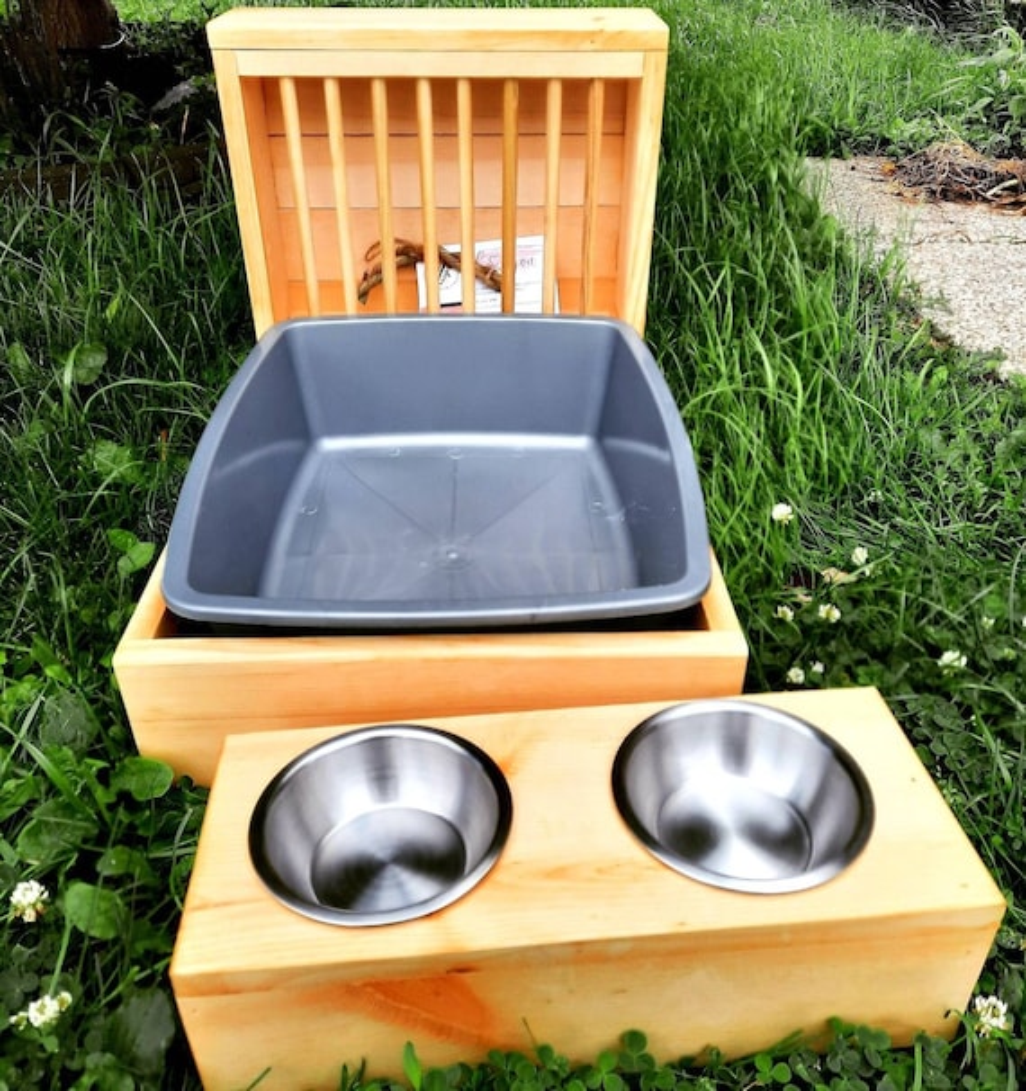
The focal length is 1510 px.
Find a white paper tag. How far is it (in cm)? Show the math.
Pixel: (483, 290)
Edge pixels: (418, 290), (542, 272)
Apparent span = √((542 - 418)² + (290 - 272)²) = 125 px
Actual span ≈ 10.6 cm
Distance = focal length · actual span / apparent span = 1510 · 10.6 / 125 = 128.0 cm
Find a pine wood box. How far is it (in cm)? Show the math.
Pixel: (400, 677)
Edge pixels: (125, 694), (746, 656)
Apparent span = √((746 - 125)² + (694 - 656)²) = 622 px
Actual span ≈ 36.5 cm
Distance = focal length · actual span / apparent span = 1510 · 36.5 / 622 = 88.6 cm
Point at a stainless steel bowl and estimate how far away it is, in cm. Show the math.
Pixel: (380, 825)
Edge pixels: (251, 856), (508, 794)
Apparent span = √((508 - 251)² + (856 - 794)²) = 264 px
Actual span ≈ 14.8 cm
Distance = focal length · actual span / apparent span = 1510 · 14.8 / 264 = 84.7 cm
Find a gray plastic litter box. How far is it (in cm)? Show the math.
Pixel: (440, 477)
Edge pixels: (180, 499), (693, 467)
Apparent span = √((693 - 180)² + (499 - 467)²) = 514 px
Actual span ≈ 37.9 cm
Distance = focal length · actual span / apparent span = 1510 · 37.9 / 514 = 111.3 cm
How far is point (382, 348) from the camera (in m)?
1.16
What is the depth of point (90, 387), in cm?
130.5
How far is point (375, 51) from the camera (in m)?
1.10
